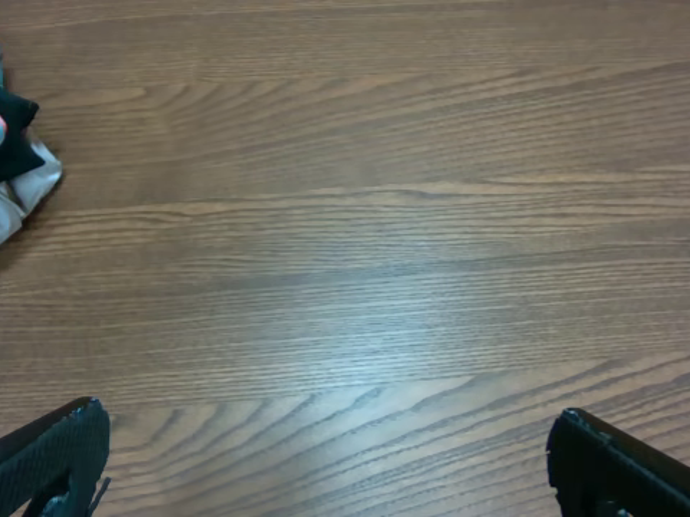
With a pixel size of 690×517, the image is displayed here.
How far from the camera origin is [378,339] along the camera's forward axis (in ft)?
1.136

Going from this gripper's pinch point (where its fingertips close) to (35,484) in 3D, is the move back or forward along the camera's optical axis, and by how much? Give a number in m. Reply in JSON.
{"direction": "back", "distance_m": 0.023}

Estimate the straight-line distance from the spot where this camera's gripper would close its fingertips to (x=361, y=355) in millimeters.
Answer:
249

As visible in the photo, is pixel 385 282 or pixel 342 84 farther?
pixel 342 84

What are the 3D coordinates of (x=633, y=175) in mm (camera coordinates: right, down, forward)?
(257, -74, 422)

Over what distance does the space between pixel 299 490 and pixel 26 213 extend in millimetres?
288

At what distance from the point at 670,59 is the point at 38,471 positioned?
60.5 centimetres

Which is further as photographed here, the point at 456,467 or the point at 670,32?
the point at 670,32

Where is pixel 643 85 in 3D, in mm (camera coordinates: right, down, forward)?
(293, -171, 464)

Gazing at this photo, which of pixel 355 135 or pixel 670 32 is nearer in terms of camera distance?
pixel 355 135

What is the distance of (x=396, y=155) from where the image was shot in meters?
0.409

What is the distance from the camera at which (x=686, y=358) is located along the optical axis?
0.361 m

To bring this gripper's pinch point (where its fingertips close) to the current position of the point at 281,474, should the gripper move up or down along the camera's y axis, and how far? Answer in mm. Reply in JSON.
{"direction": "down", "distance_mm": 109}

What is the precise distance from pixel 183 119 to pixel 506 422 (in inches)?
14.07

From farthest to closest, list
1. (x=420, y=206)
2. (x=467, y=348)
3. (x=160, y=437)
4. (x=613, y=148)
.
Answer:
(x=613, y=148) → (x=420, y=206) → (x=467, y=348) → (x=160, y=437)

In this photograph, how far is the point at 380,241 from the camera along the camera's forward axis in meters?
0.376

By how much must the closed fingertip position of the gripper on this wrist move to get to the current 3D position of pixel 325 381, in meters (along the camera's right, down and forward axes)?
(-0.010, 0.053, 0.237)

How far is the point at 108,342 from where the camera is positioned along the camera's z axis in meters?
0.328

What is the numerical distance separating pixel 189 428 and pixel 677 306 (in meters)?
0.385

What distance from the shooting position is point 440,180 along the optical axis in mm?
403

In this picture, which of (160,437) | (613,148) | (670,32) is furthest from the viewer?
(670,32)

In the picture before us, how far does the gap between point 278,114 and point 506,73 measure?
226mm

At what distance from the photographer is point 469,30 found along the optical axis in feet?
1.553

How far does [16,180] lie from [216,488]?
0.866ft

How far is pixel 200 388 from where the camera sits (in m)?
0.322

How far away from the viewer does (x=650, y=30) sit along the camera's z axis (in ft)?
1.621

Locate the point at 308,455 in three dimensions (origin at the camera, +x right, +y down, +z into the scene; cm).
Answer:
(-2.5, 13.3, 31.2)
